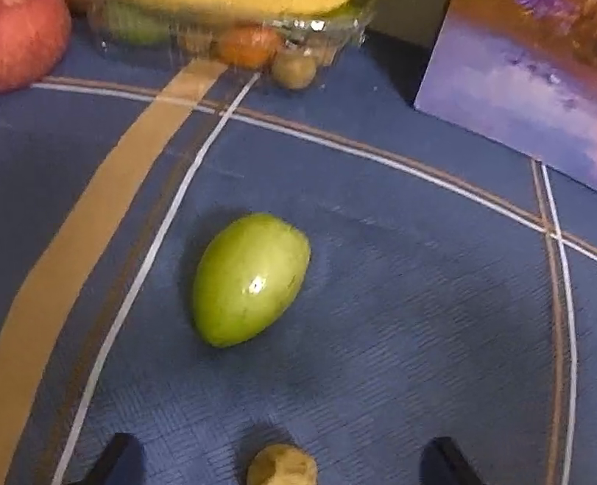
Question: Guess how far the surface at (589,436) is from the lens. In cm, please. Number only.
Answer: 16.3

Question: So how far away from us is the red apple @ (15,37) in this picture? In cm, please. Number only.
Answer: 20.7

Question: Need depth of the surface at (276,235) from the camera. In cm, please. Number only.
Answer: 15.8

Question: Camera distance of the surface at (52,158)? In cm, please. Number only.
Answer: 20.3

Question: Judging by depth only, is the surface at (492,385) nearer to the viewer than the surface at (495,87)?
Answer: Yes

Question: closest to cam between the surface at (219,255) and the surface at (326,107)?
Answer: surface at (219,255)

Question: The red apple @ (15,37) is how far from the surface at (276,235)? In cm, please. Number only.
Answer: 20.4

